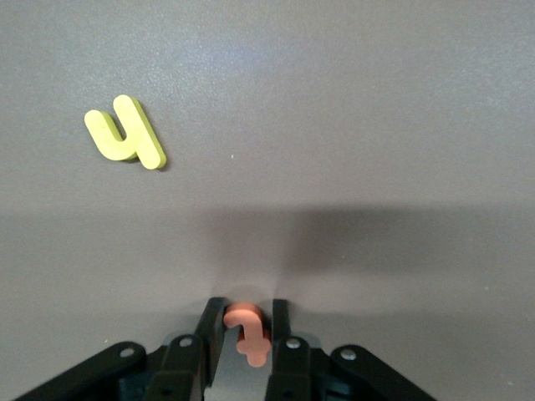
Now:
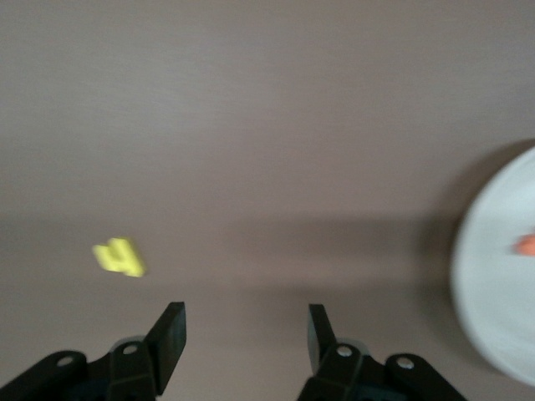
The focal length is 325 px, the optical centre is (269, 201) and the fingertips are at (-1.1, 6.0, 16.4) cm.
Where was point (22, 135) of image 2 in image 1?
out of view
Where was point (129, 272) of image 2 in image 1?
[148, 162]
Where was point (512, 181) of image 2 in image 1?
out of view
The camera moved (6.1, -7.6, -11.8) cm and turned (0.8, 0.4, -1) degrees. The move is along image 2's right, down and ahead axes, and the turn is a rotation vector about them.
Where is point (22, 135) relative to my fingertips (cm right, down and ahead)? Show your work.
In image 1: out of view, so can't triangulate
Depth: about 25.4 cm
Right of the camera: about -19.6 cm
Down from the camera: about -5.3 cm
From the fingertips = (right, down, depth) - fingertips = (-19.6, -5.3, 25.4) - (-1.1, 6.0, 16.4) = (-18.5, -11.3, 9.0) cm
If I closed now, would that point be between the fingertips? no
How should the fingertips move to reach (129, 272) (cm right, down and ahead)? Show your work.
In image 1: (148, 162)
Lens distortion: small
With the camera's turn undone = (148, 162) rotated by (-0.8, -0.4, 1) degrees = (146, 164)
Disparity in y = 164 - 272 = -108 px
Pixels from centre = 164 - 201 = -37 px
Depth = (focal length * move down - pixels from centre * move ahead) / disparity = (325 * (-7.6) - (-37) * (-11.8)) / (-108) = (-2470 - 436.6) / (-108) = -2906.6 / (-108) = 26.9 cm
Right of the camera = (x - centre x) * depth / focal length = (129 - 269) * 26.9 / 325 = -11.6 cm
Down from the camera = (y - centre y) * depth / focal length = (272 - 201) * 26.9 / 325 = 5.9 cm
From the fingertips = (right, down, depth) - fingertips = (-11.6, 5.9, 26.9) - (-1.1, 6.0, 16.4) = (-10.5, -0.1, 10.5) cm
If I closed now, would that point be between the fingertips? no
